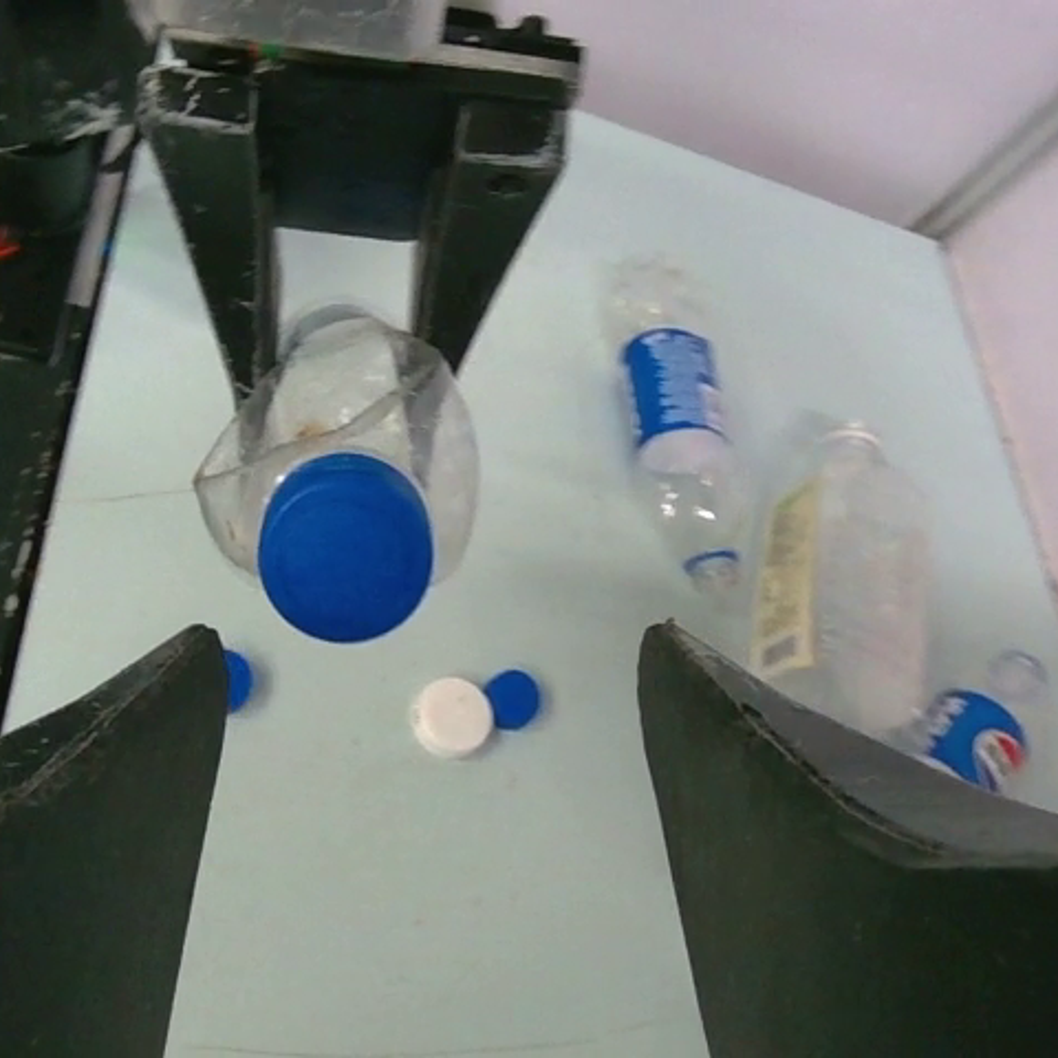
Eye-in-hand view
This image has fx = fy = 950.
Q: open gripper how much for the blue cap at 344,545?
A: around 2.9 cm
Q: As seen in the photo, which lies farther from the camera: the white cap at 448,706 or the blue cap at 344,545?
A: the white cap
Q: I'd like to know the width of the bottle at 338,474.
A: around 6.1 cm
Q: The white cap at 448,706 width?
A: around 4.1 cm
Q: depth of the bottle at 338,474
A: around 15.9 cm
